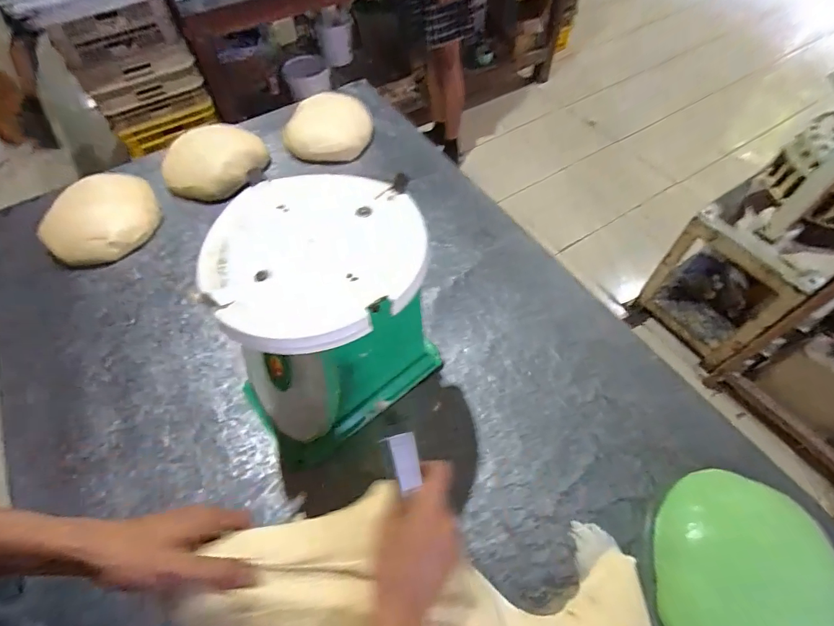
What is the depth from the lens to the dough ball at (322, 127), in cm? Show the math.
Opposite edges: (283, 130), (373, 129)
Physical size parallel to the image plane ≈ 20.7 cm
Size in the image = √((373 − 283)² + (130 − 129)²) = 90 px
Focal length ≈ 420 px
Distance from the camera = focal length × physical size ÷ size in the image = 420 × 20.7 ÷ 90 = 96.6 cm
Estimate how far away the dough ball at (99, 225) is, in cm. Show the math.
Opposite edges: (39, 221), (160, 221)
Physical size parallel to the image plane ≈ 22.4 cm
Size in the image = 160 − 39 = 121 px
Distance from the camera = focal length × physical size ÷ size in the image = 420 × 22.4 ÷ 121 = 77.8 cm
